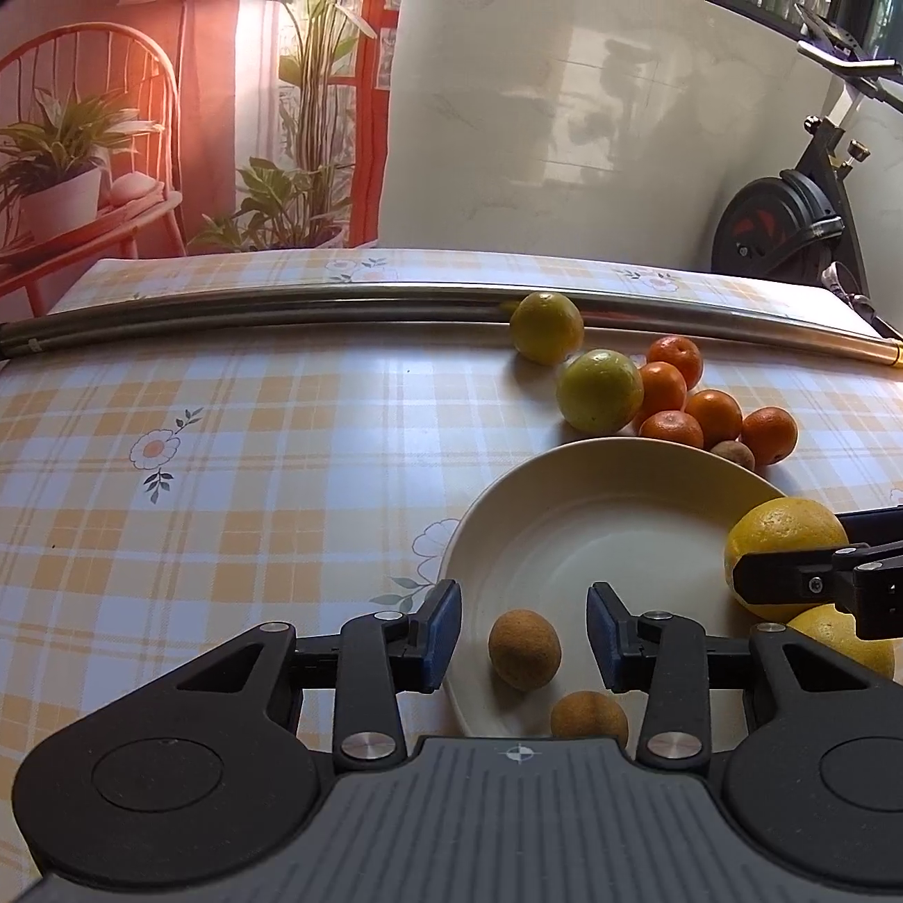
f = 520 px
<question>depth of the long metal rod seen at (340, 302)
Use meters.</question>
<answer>0.322</answer>
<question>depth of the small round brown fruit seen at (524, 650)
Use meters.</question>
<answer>0.168</answer>
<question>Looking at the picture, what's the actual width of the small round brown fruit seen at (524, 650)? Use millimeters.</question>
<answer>24</answer>
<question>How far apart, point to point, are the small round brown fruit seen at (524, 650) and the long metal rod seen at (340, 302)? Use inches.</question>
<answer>10.3</answer>
